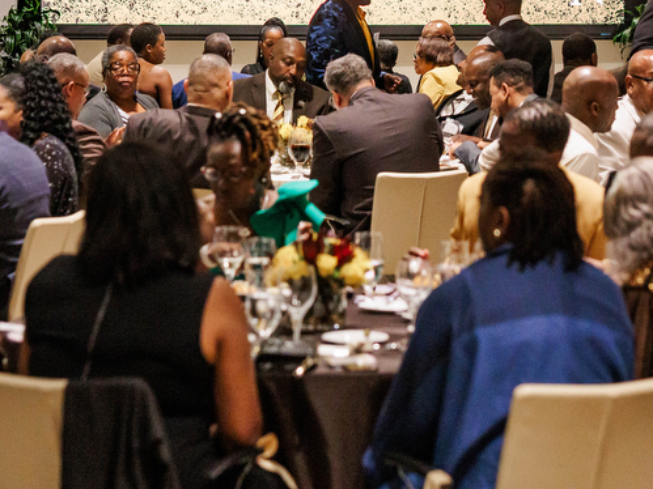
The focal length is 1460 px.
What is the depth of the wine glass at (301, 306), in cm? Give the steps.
Opposite edges: (304, 273), (297, 341)
Physical span: about 16.8 cm
Span in pixels = sqrt((304 - 297)^2 + (341 - 273)^2) = 68 px
Depth = focal length * physical span / span in pixels = 1460 * 16.8 / 68 = 360.7 cm
